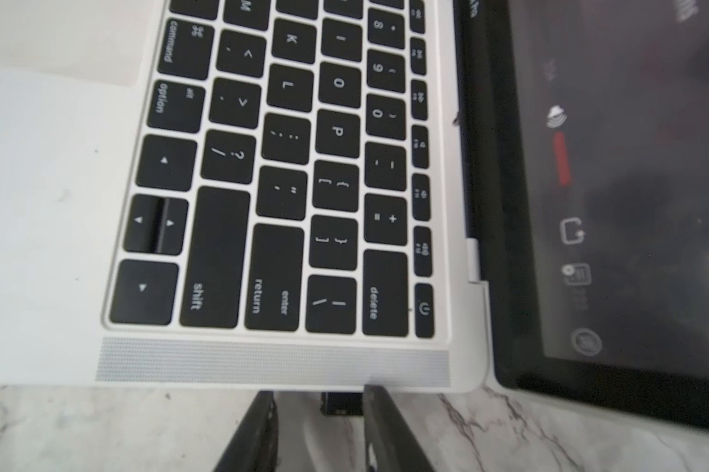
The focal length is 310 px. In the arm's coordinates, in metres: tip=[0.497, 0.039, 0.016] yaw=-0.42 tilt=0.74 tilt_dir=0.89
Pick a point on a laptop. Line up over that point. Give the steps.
Laptop: at (296, 170)
Spot straight below the gripper: (309, 402)
Gap right in the picture: about -0.009 m
Gap up in the picture: about 0.068 m
Picture right, in the arm's axes = (cos(yaw), sin(yaw)) = (cos(-0.42), sin(-0.42)) = (0.913, -0.408)
Picture up, in the arm's axes = (-sin(yaw), cos(yaw)) = (0.408, 0.913)
Move = gap right * picture right + gap up * picture up = -0.009 * (0.913, -0.408) + 0.068 * (0.408, 0.913) = (0.020, 0.066) m
Target = tip + move = (0.497, 0.039) + (0.020, 0.066) = (0.517, 0.105) m
Length of the move = sqrt(0.020^2 + 0.066^2) = 0.069 m
Already lined up (within 0.02 m)? 0.069 >= 0.02, so no
